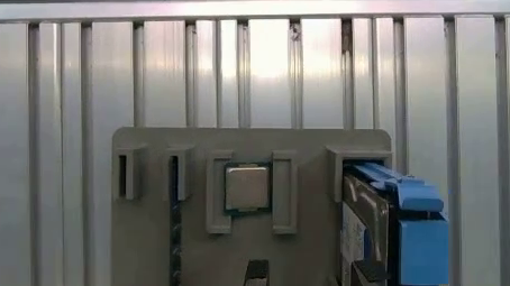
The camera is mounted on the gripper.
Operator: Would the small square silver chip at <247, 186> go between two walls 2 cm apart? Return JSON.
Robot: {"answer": false}
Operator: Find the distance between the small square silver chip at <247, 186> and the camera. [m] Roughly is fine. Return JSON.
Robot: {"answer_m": 0.32}
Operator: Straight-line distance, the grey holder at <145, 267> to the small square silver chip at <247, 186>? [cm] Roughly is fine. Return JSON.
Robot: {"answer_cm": 10}
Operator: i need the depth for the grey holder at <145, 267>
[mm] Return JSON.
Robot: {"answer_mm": 328}
